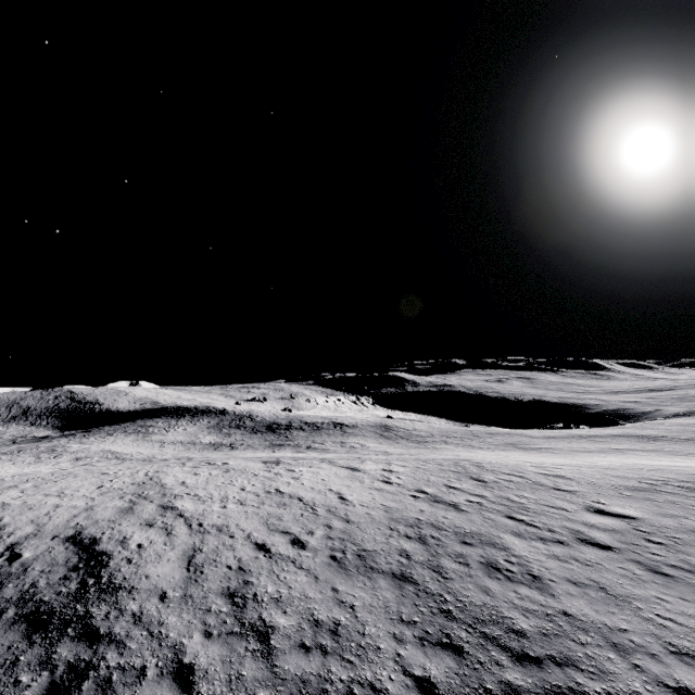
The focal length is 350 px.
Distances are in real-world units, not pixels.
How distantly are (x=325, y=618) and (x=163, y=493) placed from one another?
10.4 m

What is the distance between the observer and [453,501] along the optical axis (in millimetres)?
13859

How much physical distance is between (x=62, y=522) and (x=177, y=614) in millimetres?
7186

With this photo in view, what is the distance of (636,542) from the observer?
10367 millimetres

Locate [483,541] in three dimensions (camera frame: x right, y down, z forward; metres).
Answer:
(4.10, 5.83, 10.45)

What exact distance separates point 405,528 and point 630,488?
1192 cm

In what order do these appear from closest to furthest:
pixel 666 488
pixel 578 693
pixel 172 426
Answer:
pixel 578 693, pixel 666 488, pixel 172 426

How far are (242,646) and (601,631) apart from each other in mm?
7000

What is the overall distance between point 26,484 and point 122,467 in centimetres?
615

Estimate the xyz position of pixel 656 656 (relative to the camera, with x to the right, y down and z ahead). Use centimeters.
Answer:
(557, 557, 627)

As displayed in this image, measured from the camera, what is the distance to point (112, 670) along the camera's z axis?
6.06 meters

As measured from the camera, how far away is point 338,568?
9055 mm

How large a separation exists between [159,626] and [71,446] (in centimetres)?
5224

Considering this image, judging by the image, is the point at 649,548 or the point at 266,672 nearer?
the point at 266,672

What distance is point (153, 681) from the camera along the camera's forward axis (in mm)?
5863

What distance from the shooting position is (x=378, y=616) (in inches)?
289

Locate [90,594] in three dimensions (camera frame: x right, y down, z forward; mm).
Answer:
(-5895, 5671, 7977)

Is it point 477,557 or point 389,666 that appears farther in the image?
point 477,557

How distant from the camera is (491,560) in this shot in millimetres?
9406

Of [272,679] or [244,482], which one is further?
[244,482]

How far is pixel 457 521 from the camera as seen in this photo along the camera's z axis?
1179 cm

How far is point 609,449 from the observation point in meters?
40.2

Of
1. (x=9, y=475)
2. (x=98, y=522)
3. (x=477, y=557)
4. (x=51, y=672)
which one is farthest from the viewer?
(x=9, y=475)
